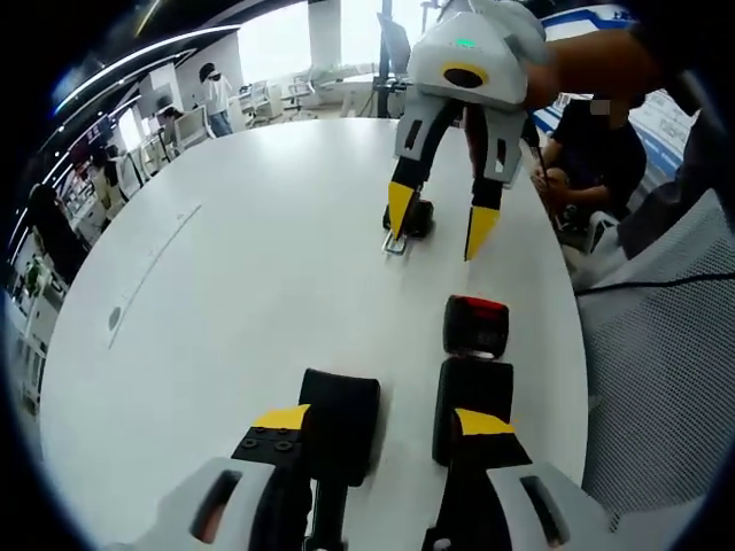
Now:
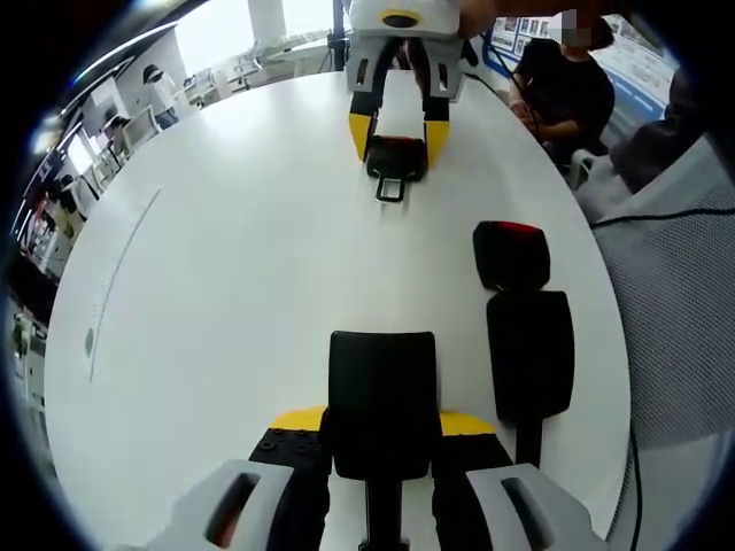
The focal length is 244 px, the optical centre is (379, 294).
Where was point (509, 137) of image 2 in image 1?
[521, 208]
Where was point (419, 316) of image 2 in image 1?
[384, 364]
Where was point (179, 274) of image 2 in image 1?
[209, 282]
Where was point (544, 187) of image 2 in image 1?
[540, 263]
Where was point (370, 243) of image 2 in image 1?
[361, 297]
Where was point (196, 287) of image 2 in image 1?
[221, 297]
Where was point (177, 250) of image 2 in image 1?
[211, 261]
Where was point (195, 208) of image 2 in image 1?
[232, 228]
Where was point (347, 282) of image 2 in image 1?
[335, 324]
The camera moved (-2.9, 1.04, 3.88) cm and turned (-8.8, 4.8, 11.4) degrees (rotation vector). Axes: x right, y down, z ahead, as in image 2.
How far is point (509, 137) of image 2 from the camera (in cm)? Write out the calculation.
Same point in image 1: (521, 208)
Lens distortion: too large to triangulate
Depth by eye: about 25.0 cm
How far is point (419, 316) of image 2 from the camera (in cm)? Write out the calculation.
Same point in image 1: (384, 364)
Lens distortion: small
With the camera's turn undone = (384, 364) rotated by (8.8, -4.8, -11.4) degrees = (373, 325)
Shift in x = 373 - 419 = -46 px
Pixels from centre = 373 - 379 = -6 px
Depth = (focal length * move right - pixels from centre * move ahead) / shift = (244 * (-2.9) - (-6) * 3.88) / (-46) = (-707.6 - (-23.28)) / (-46) = -684.32 / (-46) = 14.9 cm
